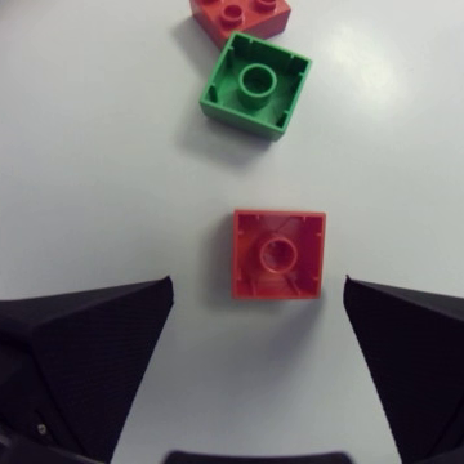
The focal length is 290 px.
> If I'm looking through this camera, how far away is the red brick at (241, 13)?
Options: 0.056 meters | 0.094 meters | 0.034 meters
0.094 meters
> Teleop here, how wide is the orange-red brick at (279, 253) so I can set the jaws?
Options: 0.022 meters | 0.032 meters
0.032 meters
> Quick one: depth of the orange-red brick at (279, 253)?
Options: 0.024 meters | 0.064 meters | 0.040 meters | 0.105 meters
0.105 meters
